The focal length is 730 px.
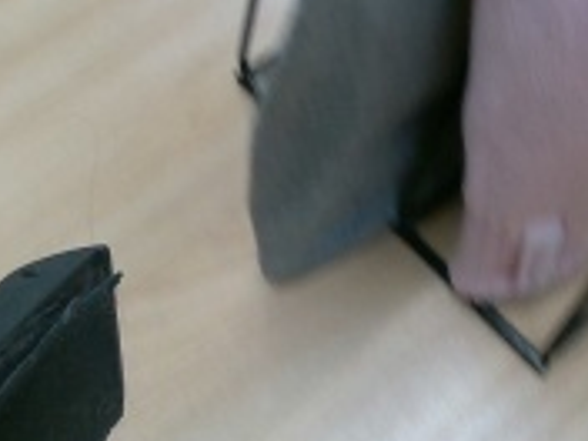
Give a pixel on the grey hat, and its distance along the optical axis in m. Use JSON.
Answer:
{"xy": [359, 71], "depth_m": 0.164}

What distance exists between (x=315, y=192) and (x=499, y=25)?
2.91 inches

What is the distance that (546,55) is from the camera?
5.65 inches

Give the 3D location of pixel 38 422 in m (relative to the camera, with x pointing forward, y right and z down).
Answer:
(0.078, -0.027, 0.021)

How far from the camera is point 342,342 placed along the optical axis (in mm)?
225

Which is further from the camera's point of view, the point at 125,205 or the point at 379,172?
the point at 125,205

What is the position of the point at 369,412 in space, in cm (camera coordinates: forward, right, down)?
(21.3, 2.3, 5.7)

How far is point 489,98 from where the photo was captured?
15.8 cm

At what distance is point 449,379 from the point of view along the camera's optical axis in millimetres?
214

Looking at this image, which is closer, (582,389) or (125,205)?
(582,389)

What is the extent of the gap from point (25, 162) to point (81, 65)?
0.050 meters

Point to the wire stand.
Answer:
(516, 339)

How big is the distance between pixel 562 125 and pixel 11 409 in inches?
4.99

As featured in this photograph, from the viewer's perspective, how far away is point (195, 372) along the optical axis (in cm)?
22.9

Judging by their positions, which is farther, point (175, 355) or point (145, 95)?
point (145, 95)

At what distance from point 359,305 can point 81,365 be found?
150 millimetres

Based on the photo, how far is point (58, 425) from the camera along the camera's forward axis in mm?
83

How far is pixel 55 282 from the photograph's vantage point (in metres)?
0.088

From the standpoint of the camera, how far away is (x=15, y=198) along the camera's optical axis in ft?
0.909
